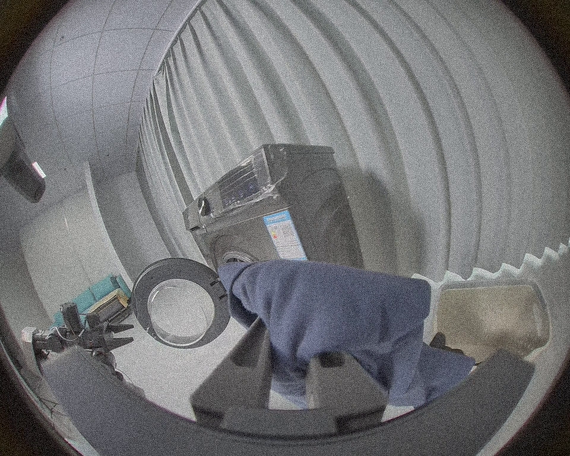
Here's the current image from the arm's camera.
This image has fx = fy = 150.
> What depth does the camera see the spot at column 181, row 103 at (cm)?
107.2cm
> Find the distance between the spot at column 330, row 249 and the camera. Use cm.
38.7cm
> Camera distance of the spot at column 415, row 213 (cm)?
64.7cm
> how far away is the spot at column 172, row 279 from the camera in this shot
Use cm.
53.6cm
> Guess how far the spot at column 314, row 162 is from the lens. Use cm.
39.7cm
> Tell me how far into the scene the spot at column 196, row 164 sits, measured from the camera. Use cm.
126.2cm
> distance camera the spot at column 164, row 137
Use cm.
125.3cm
